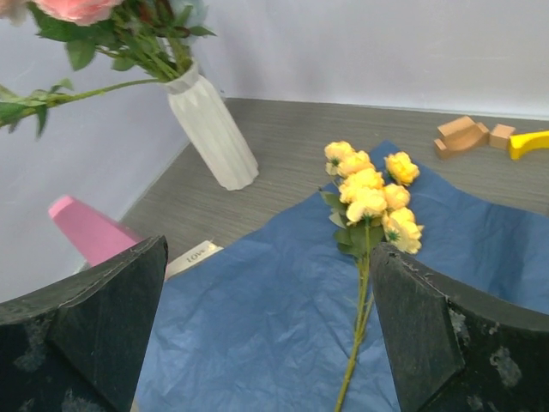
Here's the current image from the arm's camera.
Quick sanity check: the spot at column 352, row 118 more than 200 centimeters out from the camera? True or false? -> false
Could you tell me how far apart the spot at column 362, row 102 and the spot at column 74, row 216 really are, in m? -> Looks like 0.558 meters.
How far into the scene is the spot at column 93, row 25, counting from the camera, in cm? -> Maybe 43.3 centimeters.
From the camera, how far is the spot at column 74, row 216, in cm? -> About 51.8 centimeters from the camera.
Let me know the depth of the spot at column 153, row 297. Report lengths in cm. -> Around 13.7 centimeters.
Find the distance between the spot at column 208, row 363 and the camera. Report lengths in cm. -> Close to 49.2 centimeters.
